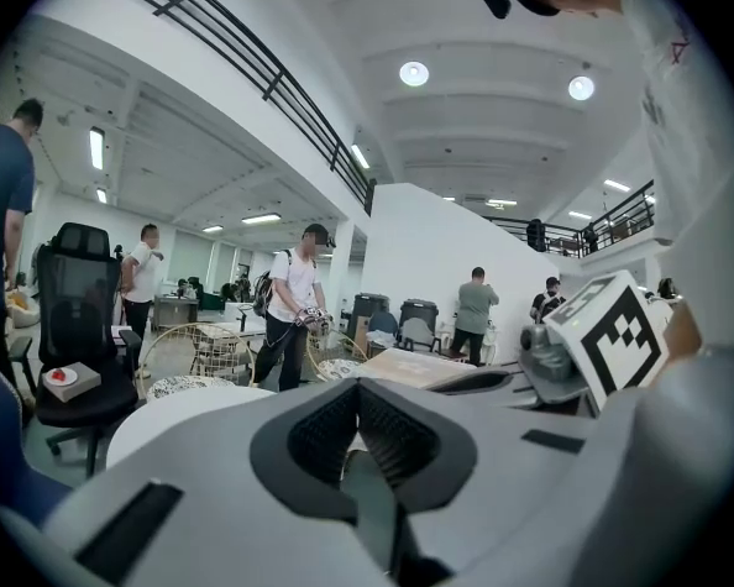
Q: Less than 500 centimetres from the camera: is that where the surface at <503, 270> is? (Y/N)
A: Y
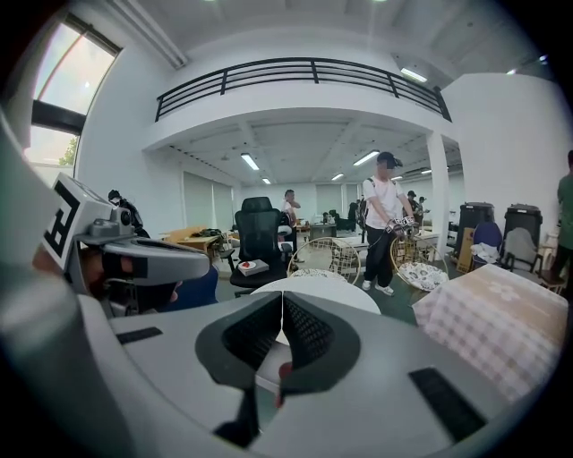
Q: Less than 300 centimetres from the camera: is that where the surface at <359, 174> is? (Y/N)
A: N
